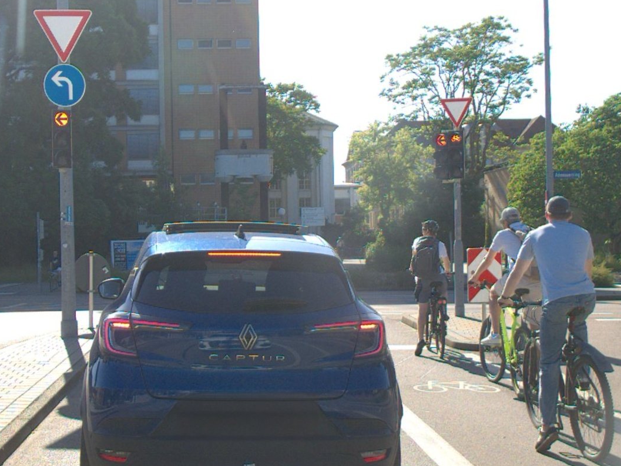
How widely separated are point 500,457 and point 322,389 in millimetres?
2512

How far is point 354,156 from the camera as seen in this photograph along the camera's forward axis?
79.8 metres

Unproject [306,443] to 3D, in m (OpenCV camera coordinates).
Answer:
(-0.02, 1.03, 4.86)

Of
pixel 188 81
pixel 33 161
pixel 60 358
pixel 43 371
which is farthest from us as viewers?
pixel 188 81

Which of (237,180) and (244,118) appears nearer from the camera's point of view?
(237,180)

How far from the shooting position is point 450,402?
915 cm

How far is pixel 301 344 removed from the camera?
16.1ft

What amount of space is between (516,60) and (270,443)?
64.2 m

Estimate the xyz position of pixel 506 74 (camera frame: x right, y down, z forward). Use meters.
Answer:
(13.63, -10.52, 67.62)

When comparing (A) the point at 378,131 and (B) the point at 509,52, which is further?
(A) the point at 378,131

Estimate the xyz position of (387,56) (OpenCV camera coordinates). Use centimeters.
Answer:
(553, -1215, 6927)

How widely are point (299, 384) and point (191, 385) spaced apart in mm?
556

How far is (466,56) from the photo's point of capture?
67058 millimetres

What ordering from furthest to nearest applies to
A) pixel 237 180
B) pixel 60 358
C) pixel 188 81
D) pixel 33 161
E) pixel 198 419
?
pixel 188 81 > pixel 237 180 > pixel 33 161 > pixel 60 358 > pixel 198 419

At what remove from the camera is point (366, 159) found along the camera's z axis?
76653 mm

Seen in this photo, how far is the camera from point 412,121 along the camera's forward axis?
70002mm

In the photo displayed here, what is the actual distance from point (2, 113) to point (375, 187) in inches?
1407

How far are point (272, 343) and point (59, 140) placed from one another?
50724 millimetres

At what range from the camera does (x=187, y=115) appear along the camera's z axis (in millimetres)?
78966

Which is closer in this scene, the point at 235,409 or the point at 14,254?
the point at 235,409

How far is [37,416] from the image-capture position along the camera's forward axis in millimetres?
7467

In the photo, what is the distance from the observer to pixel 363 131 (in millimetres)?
79075

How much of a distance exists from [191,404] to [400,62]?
67.2 meters
